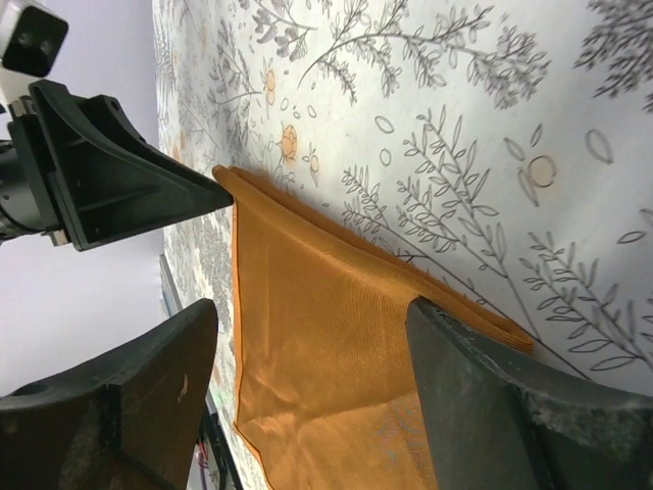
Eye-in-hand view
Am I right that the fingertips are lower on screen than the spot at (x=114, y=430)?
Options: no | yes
no
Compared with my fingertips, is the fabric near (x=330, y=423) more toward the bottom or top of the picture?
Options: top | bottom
bottom
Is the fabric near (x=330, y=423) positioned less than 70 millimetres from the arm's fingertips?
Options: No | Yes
No
